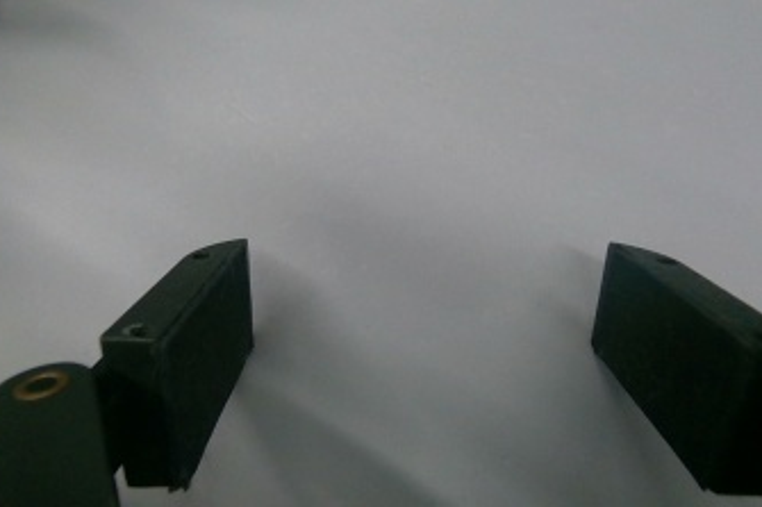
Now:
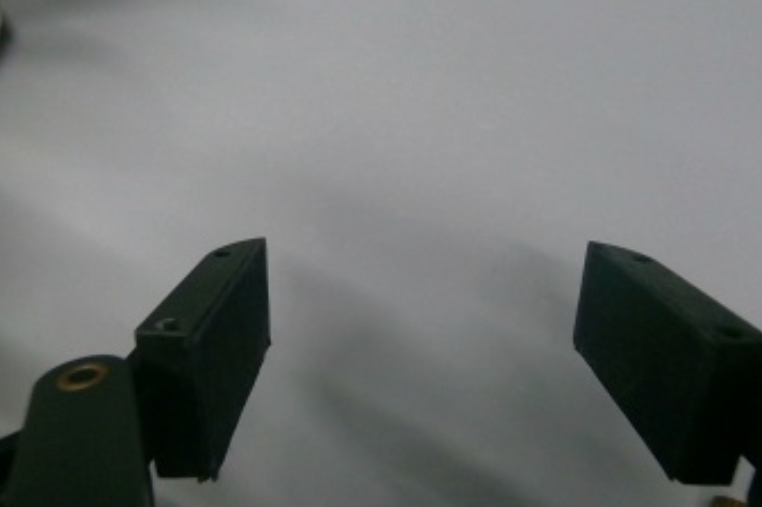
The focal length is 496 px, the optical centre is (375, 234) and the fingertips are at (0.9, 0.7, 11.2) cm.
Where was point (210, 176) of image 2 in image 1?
[204, 174]
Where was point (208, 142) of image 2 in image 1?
[205, 136]
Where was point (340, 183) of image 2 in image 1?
[351, 187]
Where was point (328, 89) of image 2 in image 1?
[346, 85]
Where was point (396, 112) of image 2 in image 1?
[419, 113]
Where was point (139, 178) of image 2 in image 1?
[122, 174]
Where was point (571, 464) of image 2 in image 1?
out of view
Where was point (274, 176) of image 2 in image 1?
[276, 177]
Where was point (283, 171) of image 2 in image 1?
[287, 172]
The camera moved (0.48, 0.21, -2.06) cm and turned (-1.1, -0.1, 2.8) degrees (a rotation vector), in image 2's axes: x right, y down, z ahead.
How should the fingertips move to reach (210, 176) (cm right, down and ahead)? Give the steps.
Match in image 1: (204, 174)
Lens distortion: small
Corrected for the turn = (204, 174) rotated by (1.1, 0.1, -2.8) degrees = (202, 173)
Shift in x = 202 − 210 = -8 px, too small to triangulate
Depth by eye ≈ 14.5 cm
Right of the camera = (x − centre x) × depth / focal length = (210 − 375) × 14.5 / 496 = -4.8 cm
Down from the camera = (y − centre y) × depth / focal length = (176 − 234) × 14.5 / 496 = -1.7 cm
Offset = (right, down, depth) − fingertips = (-4.8, -1.7, 14.5) − (0.9, 0.7, 11.2) = (-5.7, -2.4, 3.3) cm
Between the fingers? no
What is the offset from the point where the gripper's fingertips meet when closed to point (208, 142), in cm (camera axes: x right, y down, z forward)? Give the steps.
Match in image 1: (205, 136)
Lens distortion: small
Corrected for the turn = (205, 136) rotated by (1.1, 0.1, -2.8) degrees = (200, 135)
Shift in x = 200 − 208 = -8 px, too small to triangulate
Depth by eye ≈ 15.2 cm
Right of the camera = (x − centre x) × depth / focal length = (208 − 375) × 15.2 / 496 = -5.1 cm
Down from the camera = (y − centre y) × depth / focal length = (142 − 234) × 15.2 / 496 = -2.8 cm
Offset = (right, down, depth) − fingertips = (-5.1, -2.8, 15.2) − (0.9, 0.7, 11.2) = (-6.0, -3.5, 4.0) cm
Between the fingers? no
